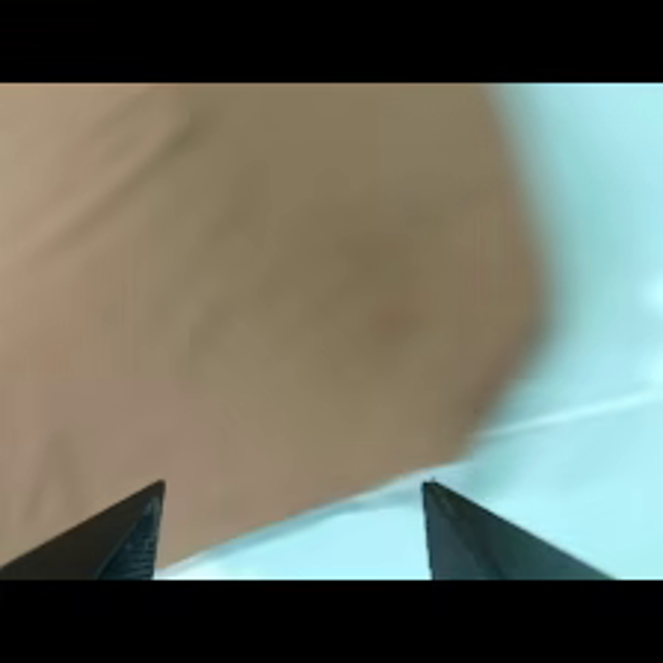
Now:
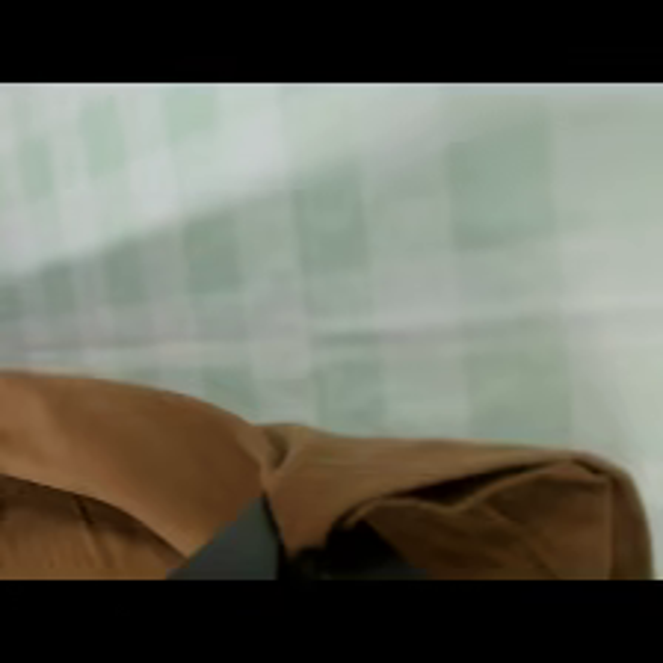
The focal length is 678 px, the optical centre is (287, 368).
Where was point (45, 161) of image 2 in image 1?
out of view
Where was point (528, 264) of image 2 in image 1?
out of view
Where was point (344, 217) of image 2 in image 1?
out of view
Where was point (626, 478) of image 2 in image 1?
out of view
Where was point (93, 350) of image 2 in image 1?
out of view
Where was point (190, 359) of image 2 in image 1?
out of view
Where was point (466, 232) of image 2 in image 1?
out of view
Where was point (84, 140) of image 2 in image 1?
out of view
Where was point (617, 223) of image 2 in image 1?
out of view
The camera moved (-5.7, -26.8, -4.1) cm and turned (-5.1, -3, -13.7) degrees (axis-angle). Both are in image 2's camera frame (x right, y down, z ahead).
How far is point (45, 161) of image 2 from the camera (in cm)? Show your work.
In image 1: out of view, so can't triangulate
Estimated depth: about 45.2 cm
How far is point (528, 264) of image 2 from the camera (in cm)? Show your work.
In image 1: out of view, so can't triangulate
Estimated depth: about 24.6 cm
